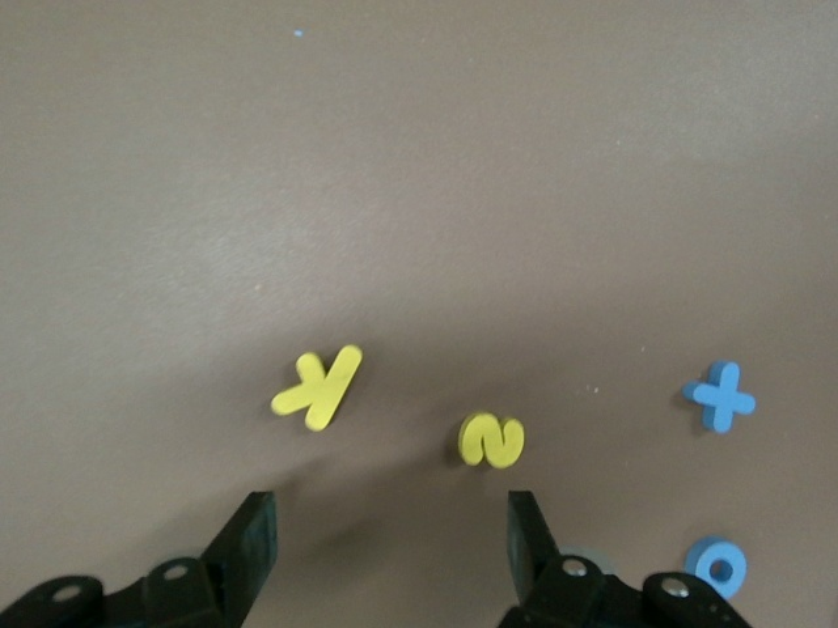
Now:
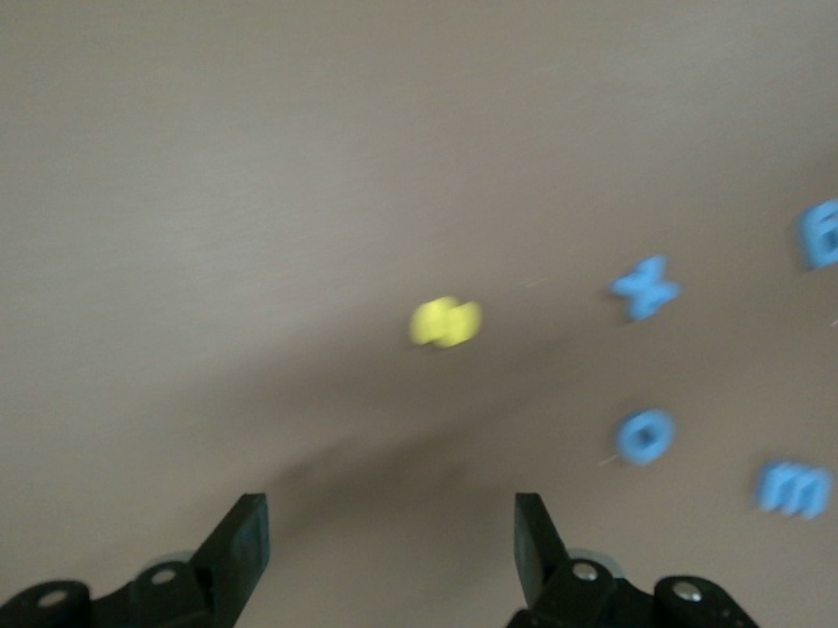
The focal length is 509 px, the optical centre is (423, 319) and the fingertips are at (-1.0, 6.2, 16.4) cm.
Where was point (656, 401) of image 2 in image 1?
[727, 529]
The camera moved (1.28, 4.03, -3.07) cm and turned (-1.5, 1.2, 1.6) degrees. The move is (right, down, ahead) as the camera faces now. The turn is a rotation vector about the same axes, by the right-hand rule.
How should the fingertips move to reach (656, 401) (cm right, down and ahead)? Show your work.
Same point in image 1: (727, 529)
Lens distortion: small
With the camera's turn undone = (727, 529) rotated by (1.5, -1.2, -1.6) degrees = (715, 503)
Shift in y = 503 − 401 = 102 px
Pixels from centre = 503 − 319 = 184 px
Depth = (focal length × move down − pixels from centre × move ahead) / shift = (509 × 4.03 − 184 × (-3.07)) / 102 = (2051.27 − (-564.88)) / 102 = 2616.15 / 102 = 25.6 cm
Right of the camera = (x − centre x) × depth / focal length = (656 − 423) × 25.6 / 509 = 11.7 cm
Down from the camera = (y − centre y) × depth / focal length = (401 − 319) × 25.6 / 509 = 4.1 cm
Offset = (right, down, depth) − fingertips = (11.7, 4.1, 25.6) − (-1.0, 6.2, 16.4) = (12.7, -2.1, 9.2) cm
Between the fingers? no
